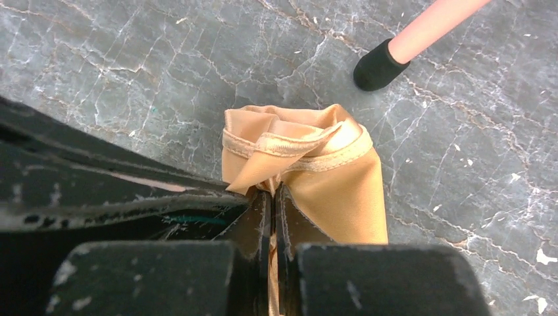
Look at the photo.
The side-to-side move that centers the gripper on the cloth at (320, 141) is 1.9 cm right.
The z-distance from the camera to the cloth is 11.8 cm.
